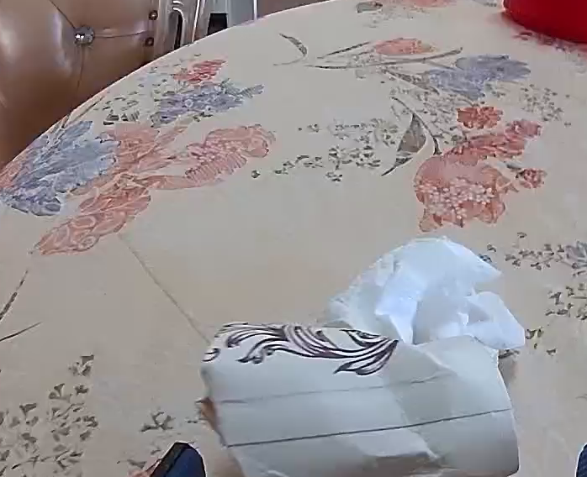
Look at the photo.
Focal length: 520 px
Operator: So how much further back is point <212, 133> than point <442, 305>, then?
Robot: Approx. 16.2 cm.
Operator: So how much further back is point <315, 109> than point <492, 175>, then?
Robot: Approx. 6.5 cm.
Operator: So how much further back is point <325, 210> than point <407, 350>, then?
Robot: Approx. 13.2 cm.
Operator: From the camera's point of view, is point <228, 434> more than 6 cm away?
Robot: Yes.
